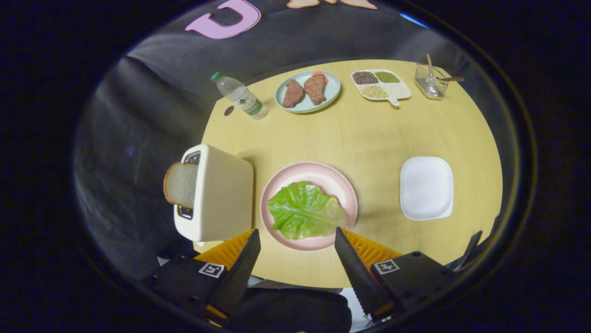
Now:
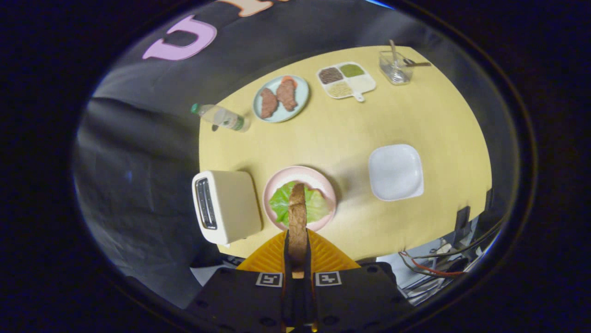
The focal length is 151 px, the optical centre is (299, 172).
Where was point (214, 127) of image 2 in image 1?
[228, 111]
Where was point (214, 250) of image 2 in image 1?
[188, 247]
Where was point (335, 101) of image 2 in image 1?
[368, 103]
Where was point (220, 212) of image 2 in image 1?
[201, 197]
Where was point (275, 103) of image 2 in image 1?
[301, 94]
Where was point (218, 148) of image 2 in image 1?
[225, 132]
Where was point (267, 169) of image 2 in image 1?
[276, 162]
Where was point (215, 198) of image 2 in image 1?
[201, 178]
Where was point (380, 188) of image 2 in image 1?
[409, 203]
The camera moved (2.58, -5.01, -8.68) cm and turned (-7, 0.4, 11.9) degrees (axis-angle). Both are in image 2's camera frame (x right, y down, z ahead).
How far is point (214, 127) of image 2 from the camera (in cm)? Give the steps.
In image 1: (228, 111)
Lens distortion: too large to triangulate
Depth ~ 60.2 cm
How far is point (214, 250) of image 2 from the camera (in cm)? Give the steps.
In image 1: (188, 247)
Lens distortion: too large to triangulate
Depth ~ 74.6 cm
